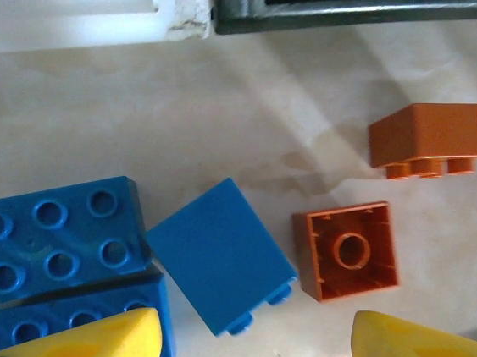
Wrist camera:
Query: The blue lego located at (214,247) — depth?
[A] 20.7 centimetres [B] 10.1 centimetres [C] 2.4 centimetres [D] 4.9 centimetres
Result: B
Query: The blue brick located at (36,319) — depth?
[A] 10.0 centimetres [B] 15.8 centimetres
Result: A
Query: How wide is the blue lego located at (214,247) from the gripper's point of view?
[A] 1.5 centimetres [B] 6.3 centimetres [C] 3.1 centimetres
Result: C
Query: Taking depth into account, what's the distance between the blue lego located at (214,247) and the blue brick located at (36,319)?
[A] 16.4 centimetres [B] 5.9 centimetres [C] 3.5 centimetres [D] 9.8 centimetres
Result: B
